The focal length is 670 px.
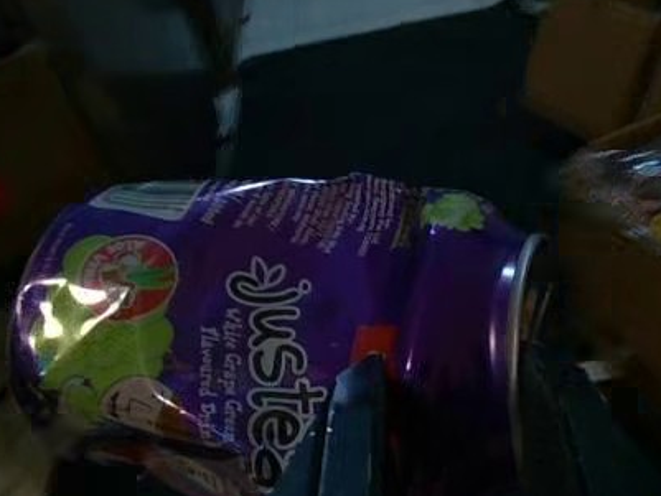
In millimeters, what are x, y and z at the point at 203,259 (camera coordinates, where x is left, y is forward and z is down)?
(22, 121, 2)

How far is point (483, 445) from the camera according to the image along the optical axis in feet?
0.33

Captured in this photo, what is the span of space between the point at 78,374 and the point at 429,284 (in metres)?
0.06

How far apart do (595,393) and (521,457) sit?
0.02 m

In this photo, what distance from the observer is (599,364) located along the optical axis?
886mm

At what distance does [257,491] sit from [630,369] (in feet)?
2.62

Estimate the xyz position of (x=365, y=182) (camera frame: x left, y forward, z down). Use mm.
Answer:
(-7, 135, -13)

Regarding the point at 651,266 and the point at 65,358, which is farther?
the point at 651,266

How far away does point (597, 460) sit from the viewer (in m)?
0.07

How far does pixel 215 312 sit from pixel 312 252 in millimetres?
19

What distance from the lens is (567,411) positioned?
8.3 cm

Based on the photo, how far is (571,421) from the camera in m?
0.08

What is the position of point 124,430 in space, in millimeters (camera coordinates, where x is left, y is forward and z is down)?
(34, 115, 31)

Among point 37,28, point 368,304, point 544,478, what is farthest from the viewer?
point 37,28

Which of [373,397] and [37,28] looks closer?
[373,397]

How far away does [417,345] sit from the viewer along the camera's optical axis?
0.10m

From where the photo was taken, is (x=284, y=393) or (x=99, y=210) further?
(x=99, y=210)

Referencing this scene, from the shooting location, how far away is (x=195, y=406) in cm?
11.0

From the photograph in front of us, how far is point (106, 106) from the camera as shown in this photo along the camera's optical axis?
107.5 cm

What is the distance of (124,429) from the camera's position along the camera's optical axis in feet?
0.38

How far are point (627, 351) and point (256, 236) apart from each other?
0.77m

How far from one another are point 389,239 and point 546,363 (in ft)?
0.12

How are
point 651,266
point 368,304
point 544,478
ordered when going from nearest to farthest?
point 544,478 → point 368,304 → point 651,266
